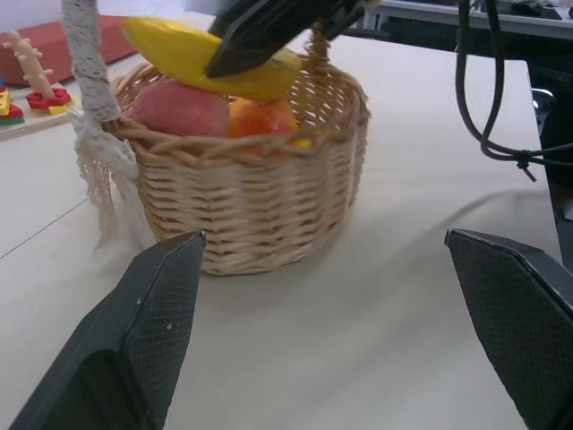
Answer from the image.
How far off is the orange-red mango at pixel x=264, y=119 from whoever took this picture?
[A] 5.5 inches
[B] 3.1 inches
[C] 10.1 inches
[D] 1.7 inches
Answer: C
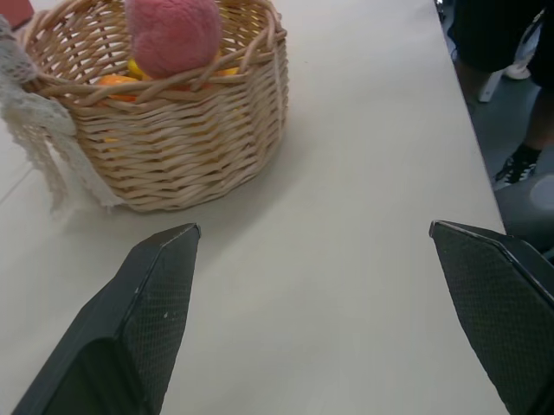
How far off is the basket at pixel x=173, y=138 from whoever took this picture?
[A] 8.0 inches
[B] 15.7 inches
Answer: A
